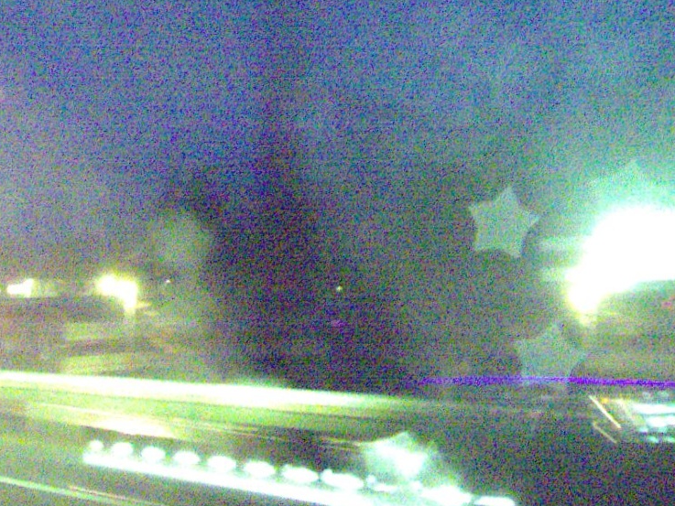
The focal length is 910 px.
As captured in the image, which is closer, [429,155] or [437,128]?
[437,128]

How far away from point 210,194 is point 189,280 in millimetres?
4933

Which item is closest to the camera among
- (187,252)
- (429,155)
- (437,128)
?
(437,128)

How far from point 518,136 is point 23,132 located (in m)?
25.2

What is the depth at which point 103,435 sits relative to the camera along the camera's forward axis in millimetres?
28028

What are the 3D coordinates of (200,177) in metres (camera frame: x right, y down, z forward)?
(-7.74, -4.12, 50.92)

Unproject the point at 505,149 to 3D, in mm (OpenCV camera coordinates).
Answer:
(4701, -2838, 26743)

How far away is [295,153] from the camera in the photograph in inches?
569

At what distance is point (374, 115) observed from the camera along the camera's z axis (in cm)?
1677

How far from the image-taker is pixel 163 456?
24370mm

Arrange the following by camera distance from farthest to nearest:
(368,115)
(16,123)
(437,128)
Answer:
1. (437,128)
2. (368,115)
3. (16,123)

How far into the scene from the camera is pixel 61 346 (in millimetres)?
58108

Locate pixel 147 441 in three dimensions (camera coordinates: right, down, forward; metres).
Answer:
(-5.69, 5.51, 26.84)

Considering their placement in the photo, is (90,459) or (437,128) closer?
(437,128)

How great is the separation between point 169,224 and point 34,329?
799 inches

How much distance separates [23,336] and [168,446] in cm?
3812

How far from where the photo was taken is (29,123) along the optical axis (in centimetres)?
262

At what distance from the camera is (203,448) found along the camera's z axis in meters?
25.6

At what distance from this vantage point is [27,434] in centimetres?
2798

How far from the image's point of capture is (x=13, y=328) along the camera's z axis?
6437cm

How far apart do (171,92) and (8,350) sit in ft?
221

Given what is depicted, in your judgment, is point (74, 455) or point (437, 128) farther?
point (74, 455)

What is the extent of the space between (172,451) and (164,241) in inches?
885
